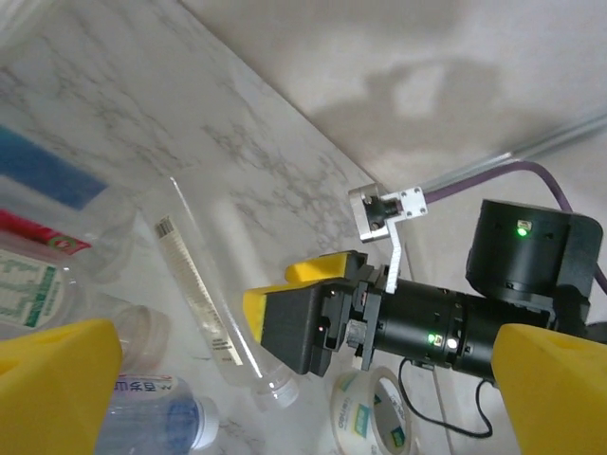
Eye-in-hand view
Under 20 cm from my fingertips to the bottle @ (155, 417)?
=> Yes.
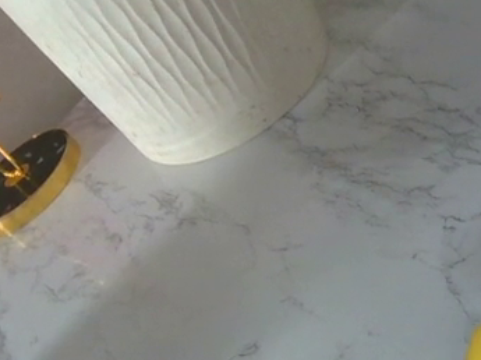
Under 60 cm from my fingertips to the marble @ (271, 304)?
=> Yes.
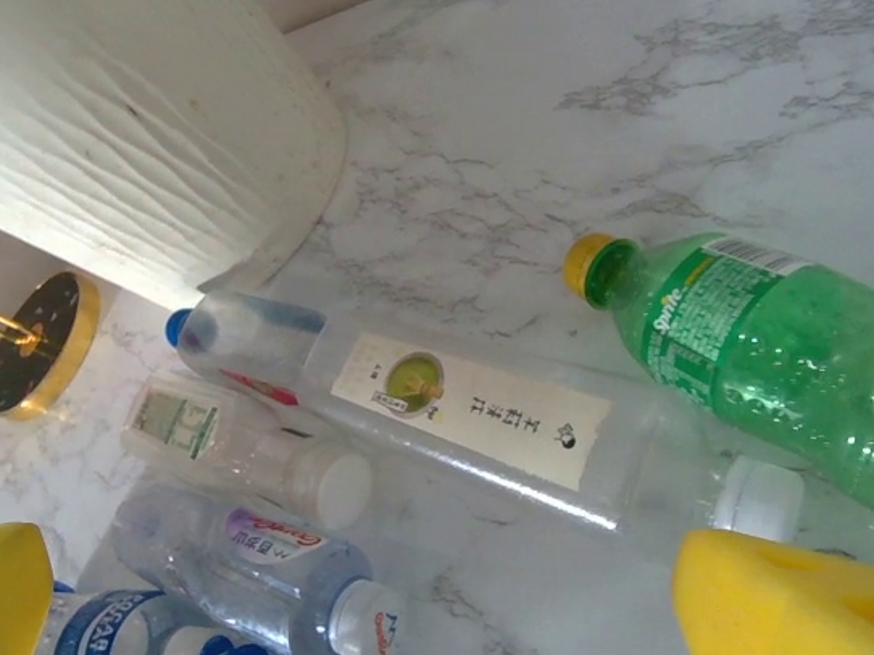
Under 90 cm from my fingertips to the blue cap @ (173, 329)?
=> Yes.
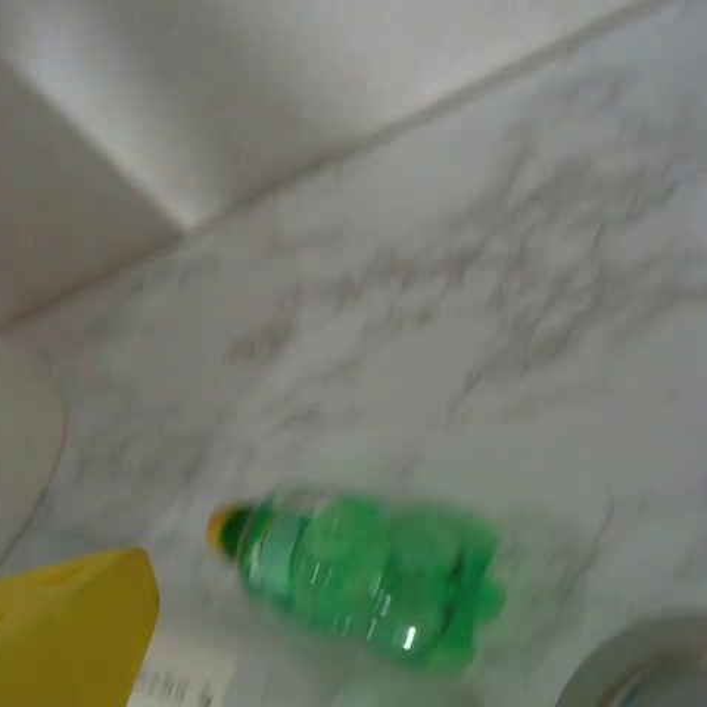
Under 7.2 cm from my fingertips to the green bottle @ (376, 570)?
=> No.
